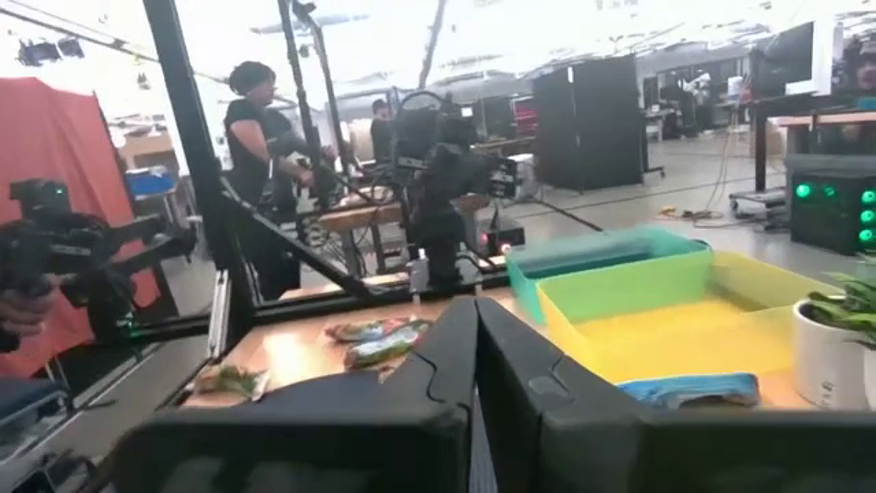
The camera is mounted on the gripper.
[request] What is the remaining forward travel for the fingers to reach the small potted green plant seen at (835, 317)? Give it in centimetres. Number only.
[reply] 20.0
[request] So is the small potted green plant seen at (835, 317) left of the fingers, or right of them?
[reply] right
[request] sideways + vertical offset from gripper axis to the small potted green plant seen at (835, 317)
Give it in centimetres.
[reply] 29.7 right; 11.6 down
